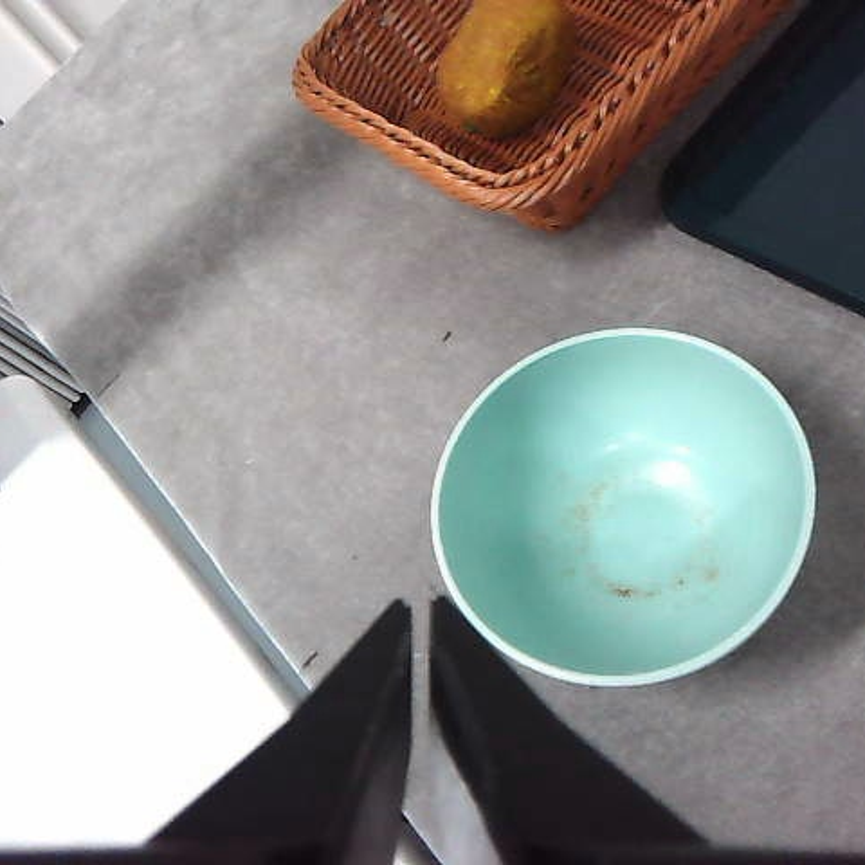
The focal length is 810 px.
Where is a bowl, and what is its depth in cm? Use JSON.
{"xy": [624, 503], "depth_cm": 31.0}
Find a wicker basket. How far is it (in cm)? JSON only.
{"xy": [647, 53], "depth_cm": 31.9}
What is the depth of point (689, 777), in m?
0.261
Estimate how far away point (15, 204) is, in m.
0.590
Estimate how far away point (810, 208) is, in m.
0.328
